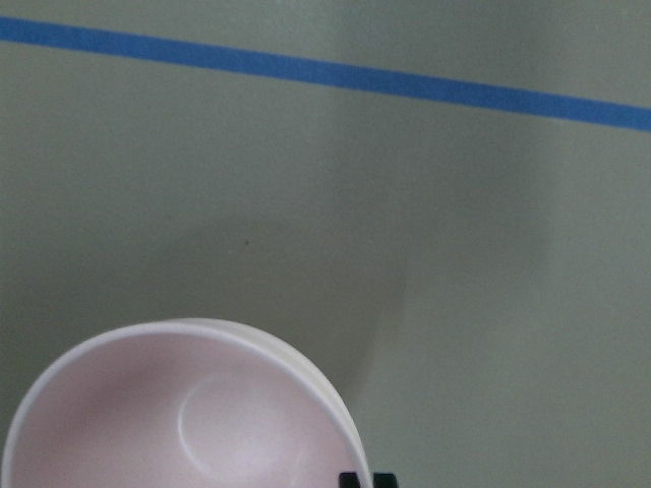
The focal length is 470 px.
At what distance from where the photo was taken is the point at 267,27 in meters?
0.21

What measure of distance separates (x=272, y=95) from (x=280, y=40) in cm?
2.4

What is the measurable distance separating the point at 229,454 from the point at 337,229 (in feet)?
0.36

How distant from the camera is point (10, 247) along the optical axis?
21.2cm

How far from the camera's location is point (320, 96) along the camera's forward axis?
210 millimetres

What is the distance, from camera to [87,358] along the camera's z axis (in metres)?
0.17

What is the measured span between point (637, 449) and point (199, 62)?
27.3cm

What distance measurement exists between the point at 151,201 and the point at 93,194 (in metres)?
0.03

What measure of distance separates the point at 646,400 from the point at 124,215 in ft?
0.85

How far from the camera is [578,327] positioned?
0.22 m

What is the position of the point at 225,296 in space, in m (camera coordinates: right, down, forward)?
(-0.046, 0.025, 0.216)

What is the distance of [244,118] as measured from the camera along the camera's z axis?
0.689ft

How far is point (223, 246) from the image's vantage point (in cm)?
21.4

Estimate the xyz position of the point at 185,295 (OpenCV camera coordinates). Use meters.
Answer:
(-0.064, 0.024, 0.215)

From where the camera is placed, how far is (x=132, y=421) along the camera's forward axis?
18.9 centimetres

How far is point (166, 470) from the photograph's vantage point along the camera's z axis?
195mm

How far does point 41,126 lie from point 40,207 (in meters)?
0.04

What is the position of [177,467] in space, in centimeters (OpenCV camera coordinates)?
(-6.3, 9.5, 19.8)
